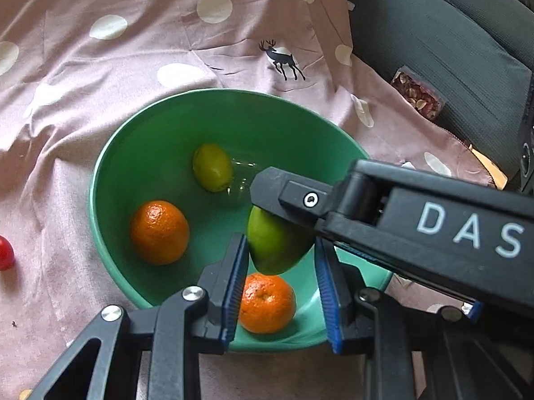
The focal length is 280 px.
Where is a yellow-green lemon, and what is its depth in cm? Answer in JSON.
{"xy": [212, 167], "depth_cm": 23.1}
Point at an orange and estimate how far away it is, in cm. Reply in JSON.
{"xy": [159, 232], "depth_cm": 16.1}
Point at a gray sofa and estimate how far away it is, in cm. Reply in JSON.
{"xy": [441, 15], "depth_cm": 54.9}
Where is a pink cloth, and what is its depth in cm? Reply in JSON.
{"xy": [105, 60], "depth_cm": 31.7}
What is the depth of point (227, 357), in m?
0.152
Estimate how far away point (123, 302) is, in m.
0.144
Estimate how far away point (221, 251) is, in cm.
20.9
